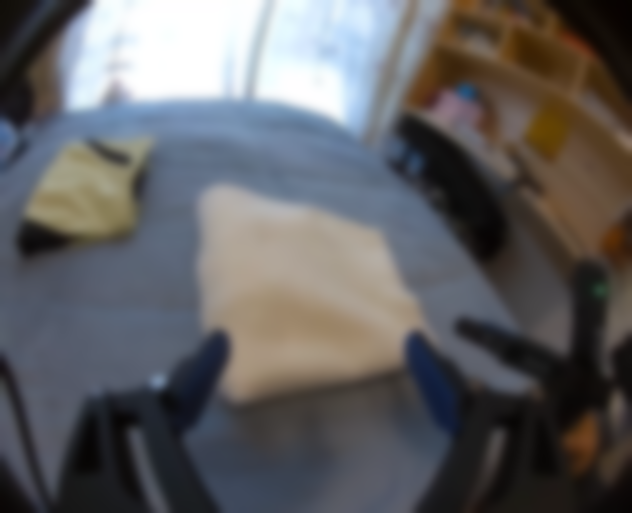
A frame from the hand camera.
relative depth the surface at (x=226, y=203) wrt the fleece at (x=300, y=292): 2 inches
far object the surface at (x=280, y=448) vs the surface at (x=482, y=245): the surface at (x=482, y=245)
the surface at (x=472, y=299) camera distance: 18 inches
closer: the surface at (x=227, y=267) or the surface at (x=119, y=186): the surface at (x=227, y=267)
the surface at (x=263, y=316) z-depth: 9 inches
